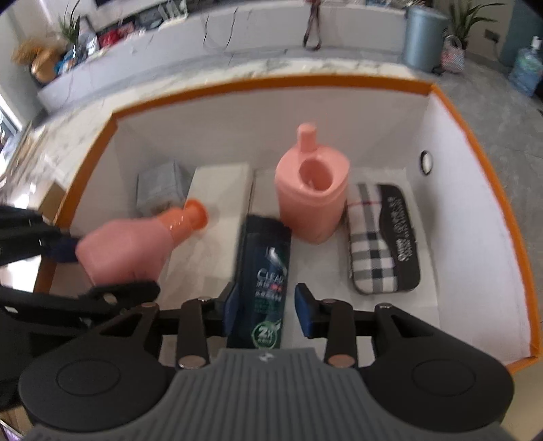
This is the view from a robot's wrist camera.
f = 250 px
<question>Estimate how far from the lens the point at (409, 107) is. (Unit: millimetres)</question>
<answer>179 millimetres.</answer>
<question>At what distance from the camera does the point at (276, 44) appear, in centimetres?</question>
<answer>130.0 centimetres.</answer>
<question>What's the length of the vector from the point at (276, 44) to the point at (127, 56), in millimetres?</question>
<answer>1081 millimetres.</answer>
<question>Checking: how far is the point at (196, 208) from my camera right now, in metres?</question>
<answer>0.179 metres.</answer>
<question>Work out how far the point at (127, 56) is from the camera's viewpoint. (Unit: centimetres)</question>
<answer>132.4 centimetres.</answer>
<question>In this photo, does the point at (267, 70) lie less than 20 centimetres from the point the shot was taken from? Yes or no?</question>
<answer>No.</answer>
